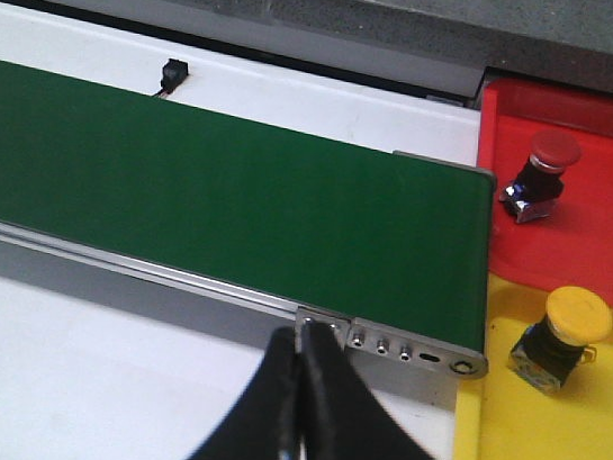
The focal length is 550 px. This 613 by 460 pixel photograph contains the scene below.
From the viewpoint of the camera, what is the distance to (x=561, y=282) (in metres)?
0.407

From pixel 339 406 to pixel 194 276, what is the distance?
269mm

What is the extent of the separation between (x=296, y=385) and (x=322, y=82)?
52.6 centimetres

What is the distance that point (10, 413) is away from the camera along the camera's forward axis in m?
0.345

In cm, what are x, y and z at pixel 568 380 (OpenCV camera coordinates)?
(18.1, 10.4, 39.2)

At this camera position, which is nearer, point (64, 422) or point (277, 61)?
point (64, 422)

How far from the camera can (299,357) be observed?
9.8 centimetres

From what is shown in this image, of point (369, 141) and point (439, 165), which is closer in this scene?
point (439, 165)

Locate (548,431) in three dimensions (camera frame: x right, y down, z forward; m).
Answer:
(0.156, 0.130, 0.367)

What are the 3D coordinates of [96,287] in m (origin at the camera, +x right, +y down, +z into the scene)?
(-0.155, 0.042, 0.408)

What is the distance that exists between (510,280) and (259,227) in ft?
0.610

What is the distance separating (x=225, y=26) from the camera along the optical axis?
583 millimetres

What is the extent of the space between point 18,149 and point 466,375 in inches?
13.30

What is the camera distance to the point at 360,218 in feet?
1.244

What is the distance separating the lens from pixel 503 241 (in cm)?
46.6

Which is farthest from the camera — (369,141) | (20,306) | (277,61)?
(277,61)

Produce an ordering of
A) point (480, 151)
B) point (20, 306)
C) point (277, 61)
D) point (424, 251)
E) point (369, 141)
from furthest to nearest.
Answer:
point (277, 61)
point (369, 141)
point (480, 151)
point (20, 306)
point (424, 251)

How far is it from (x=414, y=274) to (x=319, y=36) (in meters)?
0.311

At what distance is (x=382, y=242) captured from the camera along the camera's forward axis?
0.368 metres

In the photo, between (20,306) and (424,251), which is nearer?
(424,251)

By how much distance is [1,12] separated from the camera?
619 millimetres

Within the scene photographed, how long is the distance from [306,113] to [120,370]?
0.304 metres

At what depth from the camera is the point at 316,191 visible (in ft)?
1.283
